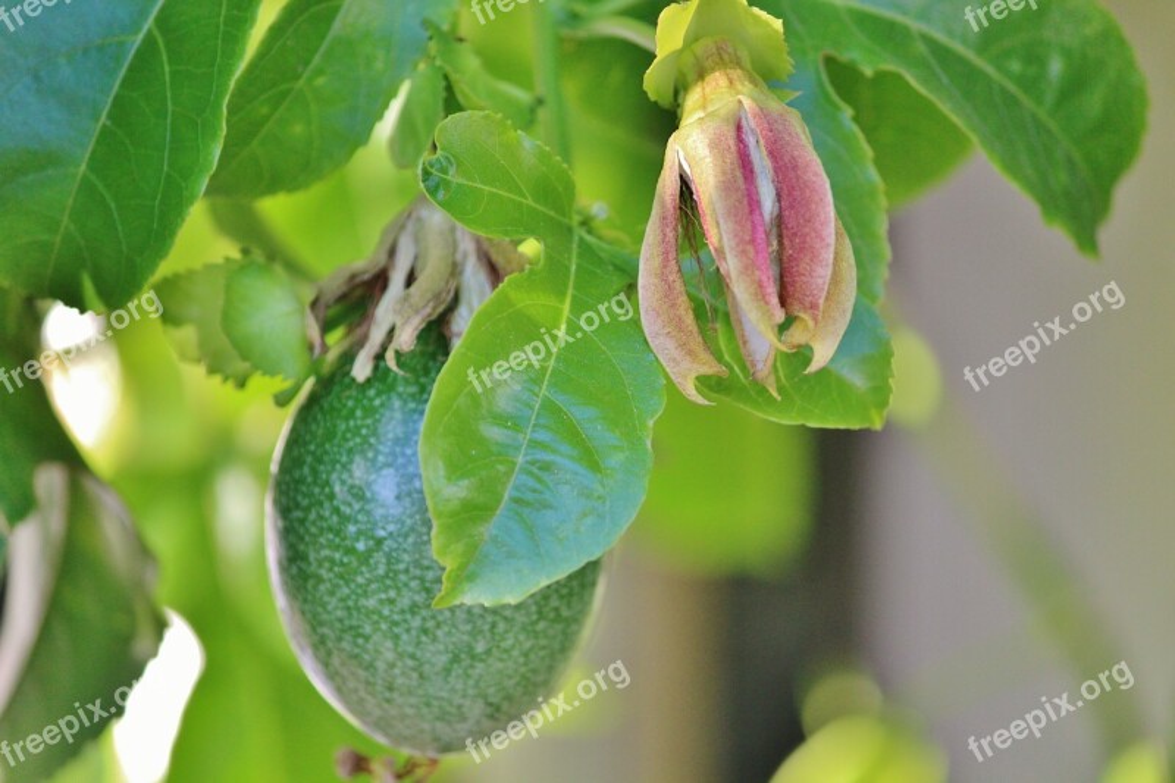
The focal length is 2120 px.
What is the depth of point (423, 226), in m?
0.32
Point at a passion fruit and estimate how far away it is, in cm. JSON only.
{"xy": [397, 576], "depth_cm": 30.1}
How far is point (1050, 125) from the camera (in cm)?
33.8
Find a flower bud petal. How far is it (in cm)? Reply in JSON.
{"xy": [670, 290], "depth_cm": 26.4}
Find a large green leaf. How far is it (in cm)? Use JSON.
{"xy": [539, 412], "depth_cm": 27.8}
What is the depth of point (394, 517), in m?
0.30
